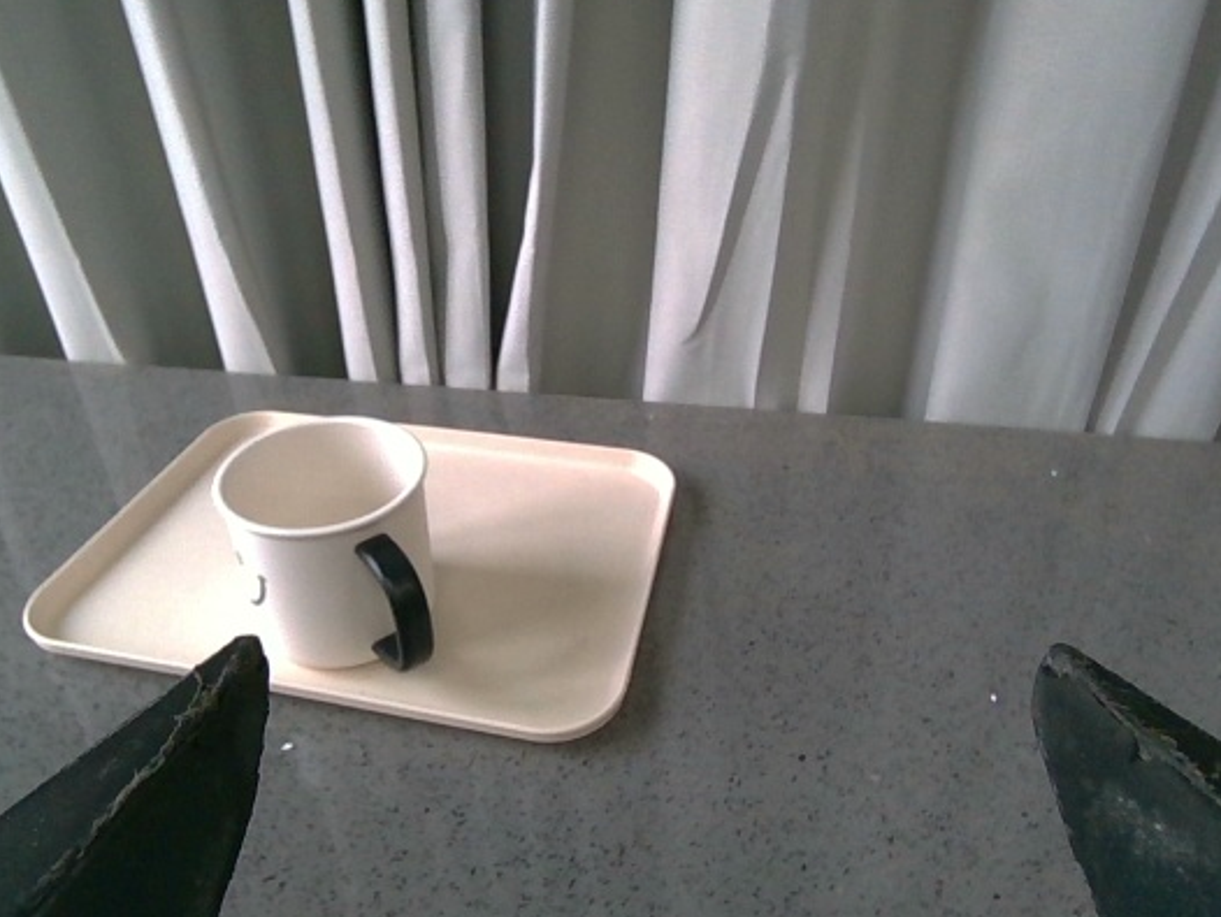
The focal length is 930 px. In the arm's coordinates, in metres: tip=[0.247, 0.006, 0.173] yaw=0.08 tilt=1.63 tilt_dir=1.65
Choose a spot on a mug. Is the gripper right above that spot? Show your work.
Mug: pixel (321, 497)
Spot straight below the gripper: below the picture
Gap right in the picture ≈ -0.140 m
Gap up in the picture ≈ 0.320 m
Picture right, in the arm's axes = (cos(yaw), sin(yaw)) = (cos(0.08), sin(0.08)) = (0.997, 0.080)
Picture up, in the arm's axes = (-sin(yaw), cos(yaw)) = (-0.080, 0.997)
Move = gap right * picture right + gap up * picture up = -0.140 * (0.997, 0.080) + 0.320 * (-0.080, 0.997) = (-0.165, 0.308) m
Target = tip + move = (0.247, 0.006) + (-0.165, 0.308) = (0.082, 0.314) m
Length of the move = sqrt((-0.165)^2 + 0.308^2) = 0.349 m
Lined up (within 0.02 m)? 0.349 >= 0.02, so no
